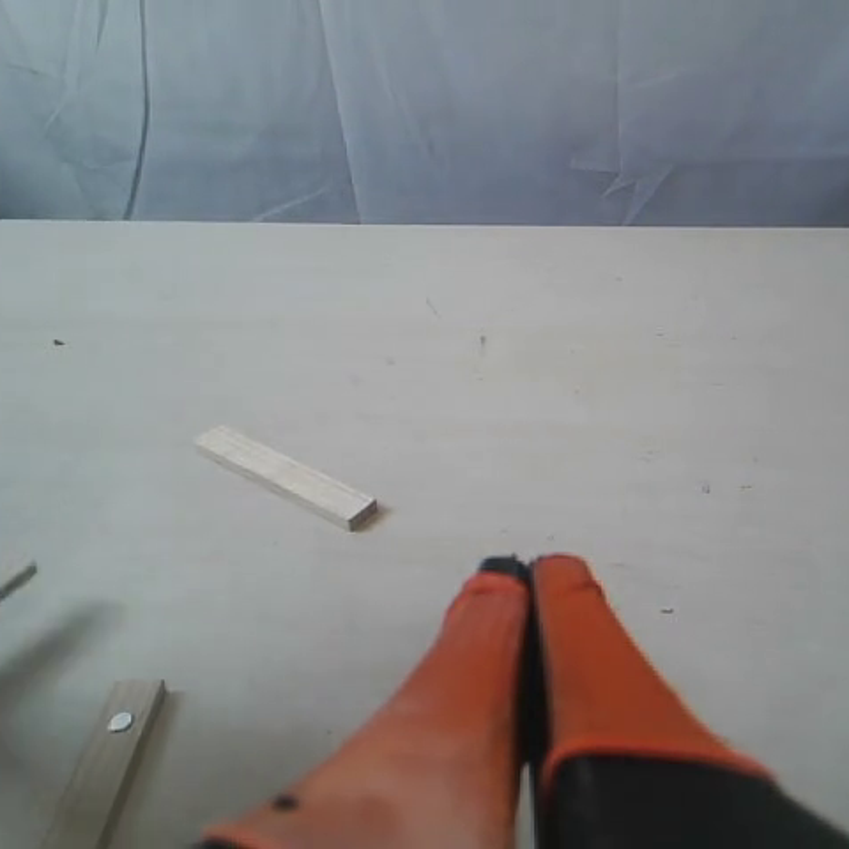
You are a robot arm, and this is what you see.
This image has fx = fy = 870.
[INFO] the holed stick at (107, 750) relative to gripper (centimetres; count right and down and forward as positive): -15, 15, 14
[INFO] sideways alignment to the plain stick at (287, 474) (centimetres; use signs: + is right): -11
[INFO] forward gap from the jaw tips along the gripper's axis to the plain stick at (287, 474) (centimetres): 27
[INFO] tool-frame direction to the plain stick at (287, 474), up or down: down
